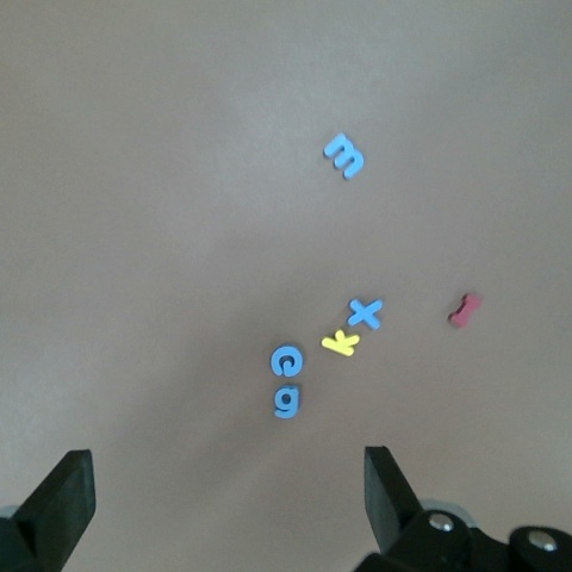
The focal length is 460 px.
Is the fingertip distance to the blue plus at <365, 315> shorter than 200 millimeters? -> No.
